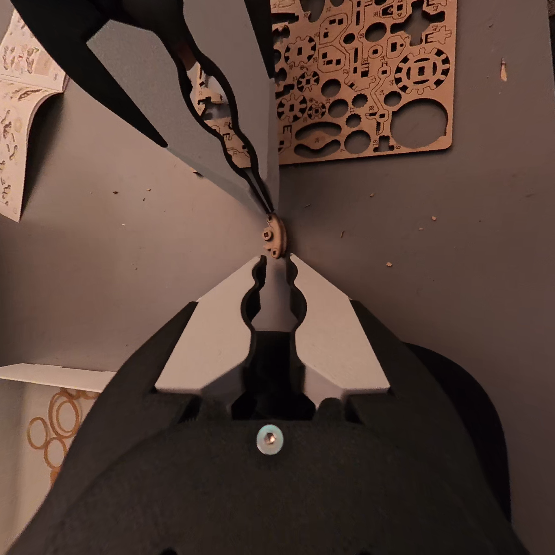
Q: Estimate the extra distance from the camera to the spot at pixel column 508, row 180 compared with the spot at pixel column 318, row 386. Answer in centimetres. Number only.
A: 6.3
Q: Range to the spot at pixel column 274, row 415 in centimetres? Number only.
A: 14.5
Q: Can you tell how far the spot at pixel column 220, row 215 is from the camera in centimetres? Number only.
A: 18.4
Q: Could you check which is nearer to the camera, the spot at pixel column 108, row 79 or the spot at pixel column 384, row 352?
A: spot at pixel column 384, row 352
Q: So is the spot at pixel column 227, row 318 further from the camera than 20 cm, would you say? Return a boolean.
A: False
